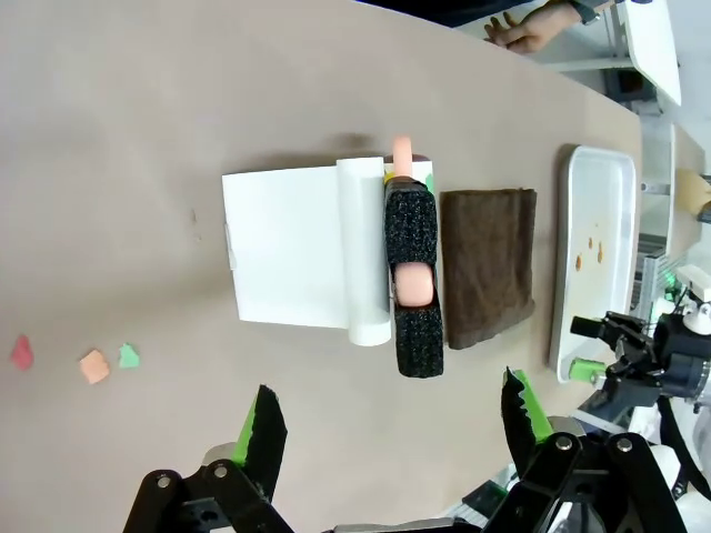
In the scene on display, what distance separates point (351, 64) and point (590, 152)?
16.03 inches

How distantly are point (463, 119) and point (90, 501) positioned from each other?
1.565 feet

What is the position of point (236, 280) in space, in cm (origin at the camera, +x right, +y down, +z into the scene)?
(-8.9, -0.5, 27.0)

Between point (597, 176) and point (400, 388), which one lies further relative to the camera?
point (597, 176)

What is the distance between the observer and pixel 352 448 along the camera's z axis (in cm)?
37.3

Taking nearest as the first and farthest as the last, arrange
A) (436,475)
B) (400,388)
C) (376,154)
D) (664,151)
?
(376,154) → (400,388) → (436,475) → (664,151)

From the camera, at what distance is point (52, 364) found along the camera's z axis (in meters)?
0.204

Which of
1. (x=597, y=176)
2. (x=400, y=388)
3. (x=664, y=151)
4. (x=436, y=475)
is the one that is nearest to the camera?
(x=400, y=388)

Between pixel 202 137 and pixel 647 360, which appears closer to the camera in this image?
pixel 202 137

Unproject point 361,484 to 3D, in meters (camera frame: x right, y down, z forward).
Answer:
(-0.002, 0.211, 0.393)

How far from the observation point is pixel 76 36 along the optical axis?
0.546ft

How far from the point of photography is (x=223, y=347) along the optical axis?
10.89 inches

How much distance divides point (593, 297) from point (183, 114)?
2.258ft

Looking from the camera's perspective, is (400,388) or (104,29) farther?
(400,388)

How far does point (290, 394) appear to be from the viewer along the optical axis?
12.51 inches

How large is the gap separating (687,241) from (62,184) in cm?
246.1

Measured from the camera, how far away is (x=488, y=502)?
2.545 feet

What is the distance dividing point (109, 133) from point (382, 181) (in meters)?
0.171

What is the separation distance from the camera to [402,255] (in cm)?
15.9

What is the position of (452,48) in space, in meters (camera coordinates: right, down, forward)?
(0.088, -0.234, 0.340)

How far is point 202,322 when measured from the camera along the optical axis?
264 millimetres

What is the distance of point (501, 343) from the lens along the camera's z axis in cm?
48.3

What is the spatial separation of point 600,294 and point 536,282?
266mm
